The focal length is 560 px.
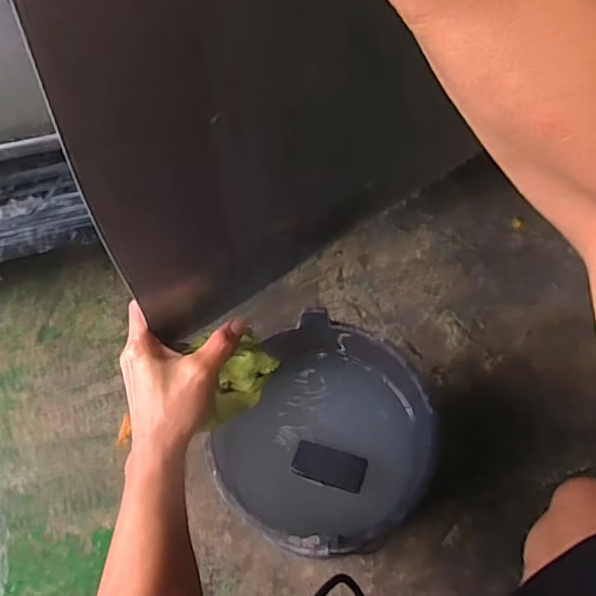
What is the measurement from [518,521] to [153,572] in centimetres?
70.5

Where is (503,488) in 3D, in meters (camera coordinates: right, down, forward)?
(0.349, 0.323, 0.953)

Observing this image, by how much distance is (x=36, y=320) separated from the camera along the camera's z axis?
116.0 cm

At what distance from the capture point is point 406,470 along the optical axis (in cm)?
77.9

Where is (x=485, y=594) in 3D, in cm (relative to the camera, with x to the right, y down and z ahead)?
(29.4, 46.5, 88.0)

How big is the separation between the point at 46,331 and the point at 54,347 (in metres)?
0.044

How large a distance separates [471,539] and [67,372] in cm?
80.0

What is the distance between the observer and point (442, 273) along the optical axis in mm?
1194

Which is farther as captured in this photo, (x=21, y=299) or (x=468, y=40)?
(x=21, y=299)

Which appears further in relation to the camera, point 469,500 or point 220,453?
point 469,500

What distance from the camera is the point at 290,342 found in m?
0.869

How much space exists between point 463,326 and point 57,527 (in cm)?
83.1

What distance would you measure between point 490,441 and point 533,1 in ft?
3.036

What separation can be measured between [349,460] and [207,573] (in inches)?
13.09

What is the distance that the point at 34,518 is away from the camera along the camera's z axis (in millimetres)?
958

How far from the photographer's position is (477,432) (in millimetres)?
1011

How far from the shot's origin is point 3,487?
3.244ft

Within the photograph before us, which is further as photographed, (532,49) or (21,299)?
(21,299)

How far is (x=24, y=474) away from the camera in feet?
3.284

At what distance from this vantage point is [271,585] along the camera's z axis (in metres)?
0.906

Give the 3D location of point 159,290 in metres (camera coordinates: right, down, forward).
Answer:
(-0.114, -0.006, 0.459)

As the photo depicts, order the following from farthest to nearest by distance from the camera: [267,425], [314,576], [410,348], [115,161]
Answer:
[410,348] → [314,576] → [267,425] → [115,161]

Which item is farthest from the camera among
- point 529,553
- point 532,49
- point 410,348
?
point 410,348
